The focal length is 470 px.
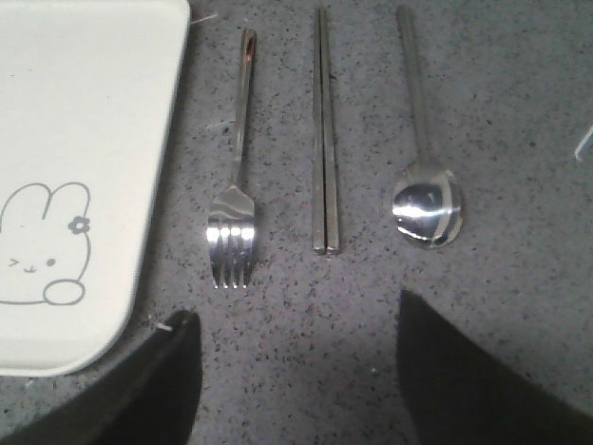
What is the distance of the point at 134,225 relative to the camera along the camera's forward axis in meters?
0.25

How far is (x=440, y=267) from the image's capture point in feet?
0.77

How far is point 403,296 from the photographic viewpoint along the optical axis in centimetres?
22.9

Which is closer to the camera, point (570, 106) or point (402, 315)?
point (402, 315)

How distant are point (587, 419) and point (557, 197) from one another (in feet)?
0.70

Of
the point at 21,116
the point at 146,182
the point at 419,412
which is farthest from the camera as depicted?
the point at 21,116

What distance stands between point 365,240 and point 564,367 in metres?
0.10

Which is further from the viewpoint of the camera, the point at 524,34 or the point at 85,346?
the point at 524,34

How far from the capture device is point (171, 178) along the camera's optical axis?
0.27m

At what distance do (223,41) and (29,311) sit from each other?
0.672 feet

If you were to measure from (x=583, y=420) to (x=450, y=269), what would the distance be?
0.563ft

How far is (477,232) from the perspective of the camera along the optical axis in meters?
0.24

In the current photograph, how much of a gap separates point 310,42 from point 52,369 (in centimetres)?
24.4

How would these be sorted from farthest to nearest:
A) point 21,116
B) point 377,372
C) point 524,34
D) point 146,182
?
1. point 524,34
2. point 21,116
3. point 146,182
4. point 377,372

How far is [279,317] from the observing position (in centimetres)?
22.7

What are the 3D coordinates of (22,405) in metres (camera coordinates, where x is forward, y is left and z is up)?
(0.213, 0.123, -0.082)

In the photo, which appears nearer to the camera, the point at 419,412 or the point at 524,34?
the point at 419,412

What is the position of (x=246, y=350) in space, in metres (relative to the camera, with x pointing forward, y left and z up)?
(0.220, 0.023, -0.060)

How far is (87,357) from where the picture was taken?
0.680 ft

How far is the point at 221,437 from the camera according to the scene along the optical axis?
0.20 metres

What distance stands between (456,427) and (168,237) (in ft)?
0.64

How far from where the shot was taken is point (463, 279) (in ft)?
0.76

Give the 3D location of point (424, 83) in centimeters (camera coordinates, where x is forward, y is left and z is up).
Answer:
(29.4, -8.0, 8.7)
